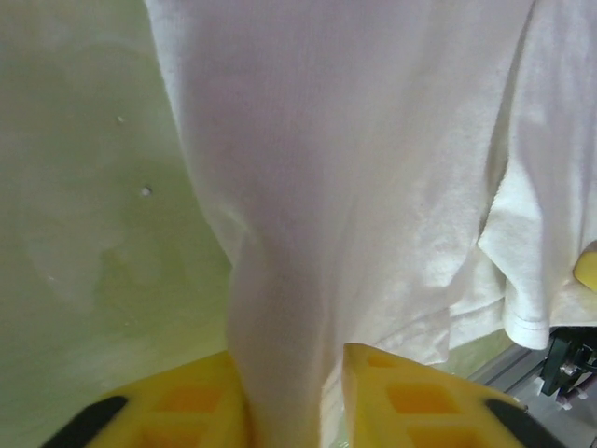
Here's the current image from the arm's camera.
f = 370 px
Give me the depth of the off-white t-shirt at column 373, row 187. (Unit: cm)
9.6 centimetres

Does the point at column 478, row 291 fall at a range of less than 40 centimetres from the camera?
yep

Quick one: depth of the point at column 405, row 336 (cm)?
13.1 centimetres

